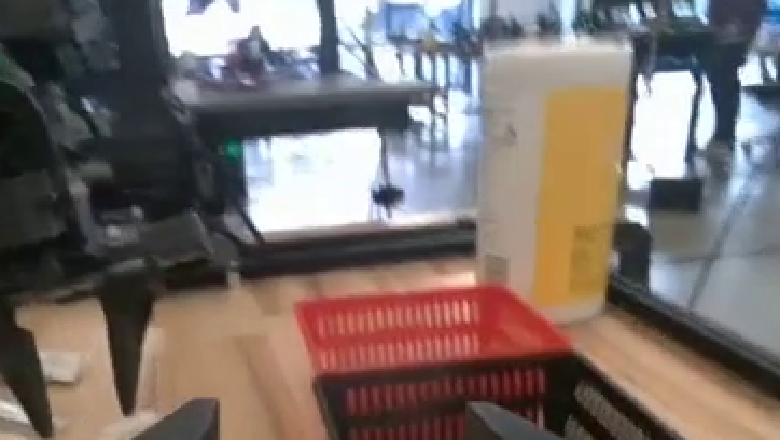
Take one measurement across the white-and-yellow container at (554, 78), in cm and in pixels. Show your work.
Actual span ≈ 10.6 cm
Edges: (478, 171), (620, 184)
Span in the image = √((620 - 478)² + (184 - 171)²) = 143 px
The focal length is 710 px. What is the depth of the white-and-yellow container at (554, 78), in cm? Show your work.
Distance = focal length × actual span / span in the image = 710 × 10.6 / 143 = 52.6 cm
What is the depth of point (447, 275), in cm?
69.4
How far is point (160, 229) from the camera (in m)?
0.381
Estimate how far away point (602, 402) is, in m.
0.367
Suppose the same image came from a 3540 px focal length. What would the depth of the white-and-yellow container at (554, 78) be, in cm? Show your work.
Distance = focal length × actual span / span in the image = 3540 × 10.6 / 143 = 262.4 cm
